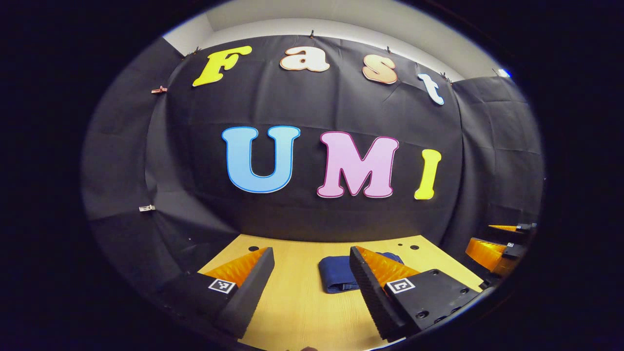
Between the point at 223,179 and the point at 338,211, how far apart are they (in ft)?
1.98

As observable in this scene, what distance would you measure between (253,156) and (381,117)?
2.087ft

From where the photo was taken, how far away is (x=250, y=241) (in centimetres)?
81.1

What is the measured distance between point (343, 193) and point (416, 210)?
0.48 metres

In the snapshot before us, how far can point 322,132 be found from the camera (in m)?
0.65

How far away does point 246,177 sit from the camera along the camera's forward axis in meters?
0.68

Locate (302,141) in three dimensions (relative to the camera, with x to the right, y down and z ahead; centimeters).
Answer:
(-4.0, -18.1, 65.7)

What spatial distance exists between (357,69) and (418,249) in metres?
1.19

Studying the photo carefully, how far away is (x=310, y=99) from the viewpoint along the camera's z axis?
62.7 centimetres

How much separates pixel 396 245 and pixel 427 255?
22.3 centimetres

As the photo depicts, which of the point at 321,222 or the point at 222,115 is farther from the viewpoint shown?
the point at 321,222

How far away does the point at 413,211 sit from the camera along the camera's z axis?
0.75 m

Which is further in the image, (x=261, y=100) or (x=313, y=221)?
(x=313, y=221)

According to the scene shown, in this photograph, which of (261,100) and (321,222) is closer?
(261,100)

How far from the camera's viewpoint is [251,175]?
67.8cm

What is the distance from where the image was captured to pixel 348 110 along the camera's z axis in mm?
640

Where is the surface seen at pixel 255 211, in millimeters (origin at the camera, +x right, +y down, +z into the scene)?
(-296, 198, 770)

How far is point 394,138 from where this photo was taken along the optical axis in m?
0.66

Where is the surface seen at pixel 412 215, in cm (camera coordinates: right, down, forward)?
(59.3, 24.7, 76.0)

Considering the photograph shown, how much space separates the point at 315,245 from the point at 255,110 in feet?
2.87

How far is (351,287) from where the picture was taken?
0.43m
